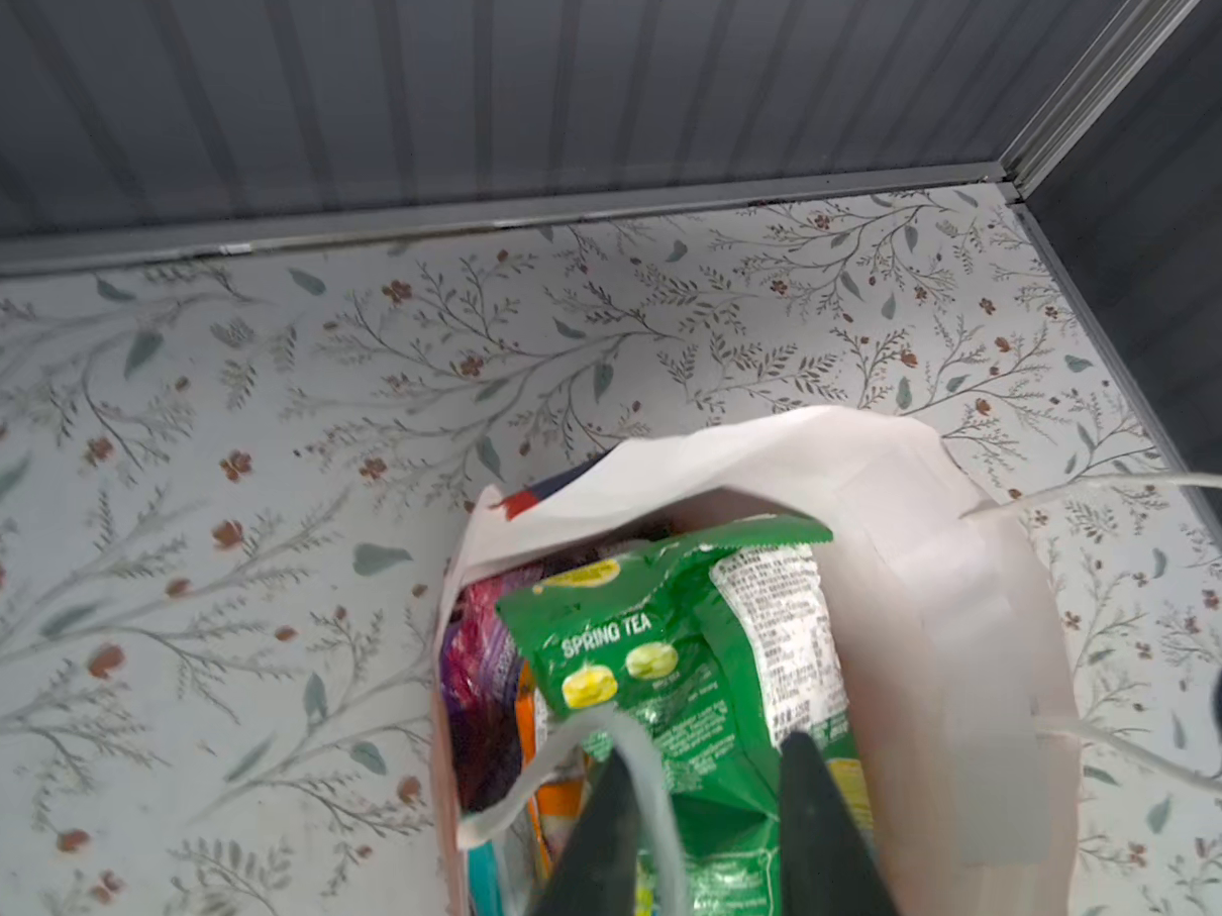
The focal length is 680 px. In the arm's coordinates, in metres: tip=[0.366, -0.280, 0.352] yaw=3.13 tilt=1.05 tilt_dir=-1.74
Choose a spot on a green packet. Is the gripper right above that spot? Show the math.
Green packet: pixel (686, 631)
Spot straight below the gripper: (539, 820)
Offset right in the image ≈ 0.022 m
Offset up in the image ≈ 0.041 m
Image right, in the arm's axes = (cos(yaw), sin(yaw)) = (cos(3.13), sin(3.13)) = (-1.000, 0.012)
Image up, in the arm's axes = (-sin(yaw), cos(yaw)) = (-0.012, -1.000)
Move = offset right × image right + offset up × image up = 0.022 × (-1.000, 0.012) + 0.041 × (-0.012, -1.000) = (-0.022, -0.041) m
Target = tip + move = (0.366, -0.280) + (-0.022, -0.041) = (0.344, -0.321) m
Length of the move = √((-0.022)² + (-0.041)²) = 0.047 m
Lined up (within 0.02 m)? 0.047 ≥ 0.02, so no
